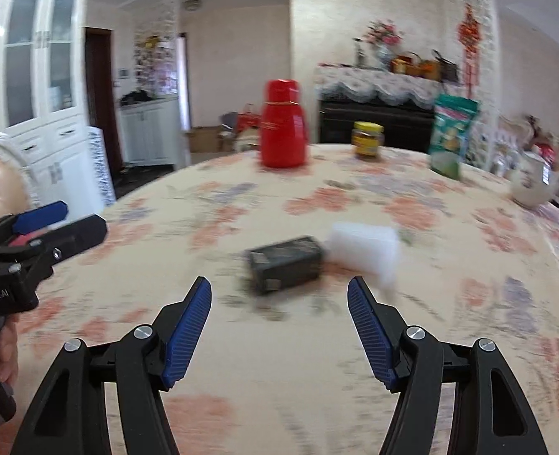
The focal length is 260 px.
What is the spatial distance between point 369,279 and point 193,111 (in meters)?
4.43

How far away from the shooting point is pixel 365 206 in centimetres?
47.4

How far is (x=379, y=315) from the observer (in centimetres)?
8.6

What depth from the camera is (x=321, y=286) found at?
292mm

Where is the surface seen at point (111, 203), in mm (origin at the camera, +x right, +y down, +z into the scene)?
(-1548, -206, 2002)

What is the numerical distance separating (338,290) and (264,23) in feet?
13.95

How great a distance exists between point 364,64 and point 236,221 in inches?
102.91

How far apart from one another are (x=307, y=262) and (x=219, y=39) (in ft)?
14.30

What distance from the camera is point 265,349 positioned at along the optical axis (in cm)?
21.9

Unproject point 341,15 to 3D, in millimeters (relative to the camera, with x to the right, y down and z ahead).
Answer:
(656, -2224, 1979)

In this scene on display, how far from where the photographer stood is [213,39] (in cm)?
326.1

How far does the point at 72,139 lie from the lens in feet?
4.42

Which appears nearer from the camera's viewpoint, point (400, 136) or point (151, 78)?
point (400, 136)

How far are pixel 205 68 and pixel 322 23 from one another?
7.473 feet

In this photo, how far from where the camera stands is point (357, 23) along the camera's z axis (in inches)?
78.63

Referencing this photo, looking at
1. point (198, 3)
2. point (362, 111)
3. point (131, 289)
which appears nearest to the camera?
point (131, 289)

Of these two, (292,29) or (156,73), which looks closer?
(292,29)

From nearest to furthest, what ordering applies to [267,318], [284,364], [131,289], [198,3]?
[284,364] < [267,318] < [131,289] < [198,3]

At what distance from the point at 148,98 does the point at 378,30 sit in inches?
113.94

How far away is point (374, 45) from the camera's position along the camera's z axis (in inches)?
81.08

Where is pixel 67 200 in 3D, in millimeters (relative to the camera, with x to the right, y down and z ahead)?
(-1520, -175, 1386)

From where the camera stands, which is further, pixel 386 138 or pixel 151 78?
pixel 151 78

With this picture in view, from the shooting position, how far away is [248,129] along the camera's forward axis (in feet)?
9.92
